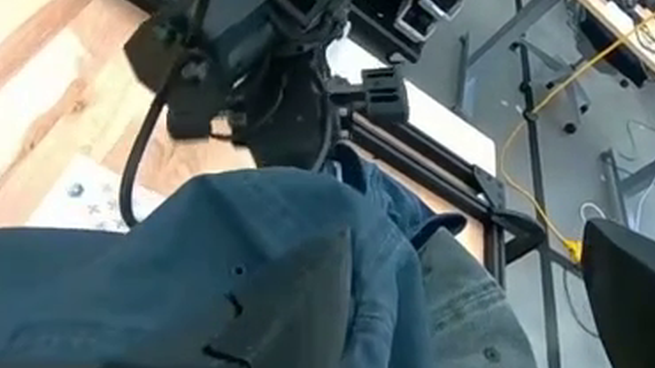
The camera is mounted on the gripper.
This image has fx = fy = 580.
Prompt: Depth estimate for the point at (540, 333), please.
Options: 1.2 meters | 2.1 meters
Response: 2.1 meters

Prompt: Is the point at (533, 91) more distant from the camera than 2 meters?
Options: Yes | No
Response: Yes

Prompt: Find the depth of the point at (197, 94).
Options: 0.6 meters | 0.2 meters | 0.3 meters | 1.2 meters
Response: 0.3 meters

